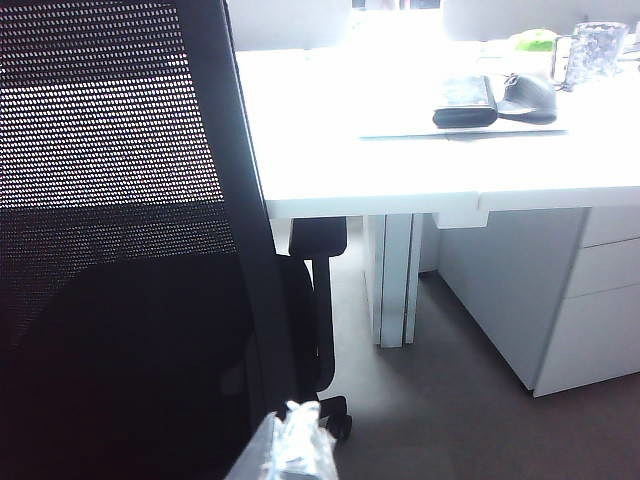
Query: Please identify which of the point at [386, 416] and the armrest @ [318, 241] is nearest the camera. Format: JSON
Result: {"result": "armrest @ [318, 241]"}
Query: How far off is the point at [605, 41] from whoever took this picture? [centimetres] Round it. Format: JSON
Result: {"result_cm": 75}
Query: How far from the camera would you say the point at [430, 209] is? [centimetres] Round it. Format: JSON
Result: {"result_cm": 50}
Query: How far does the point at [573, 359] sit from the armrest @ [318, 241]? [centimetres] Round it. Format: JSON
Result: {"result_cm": 80}
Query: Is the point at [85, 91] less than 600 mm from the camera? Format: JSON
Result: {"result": true}
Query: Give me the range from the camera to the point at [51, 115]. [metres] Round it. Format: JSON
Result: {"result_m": 0.39}
